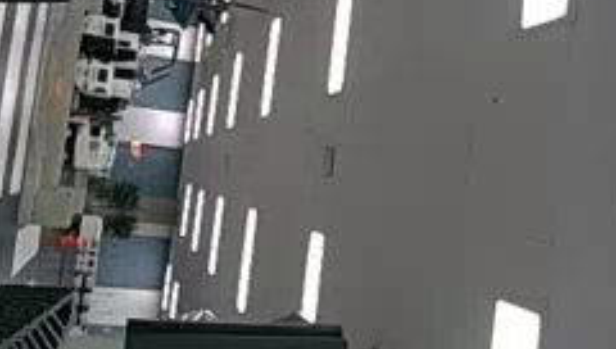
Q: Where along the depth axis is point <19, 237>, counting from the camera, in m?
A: About 6.302 m
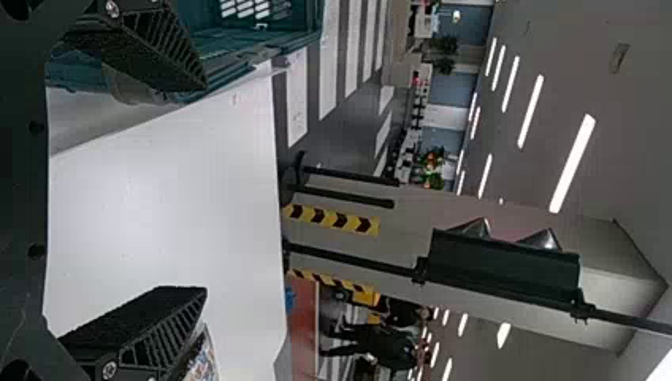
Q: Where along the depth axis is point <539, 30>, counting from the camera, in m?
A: About 6.208 m
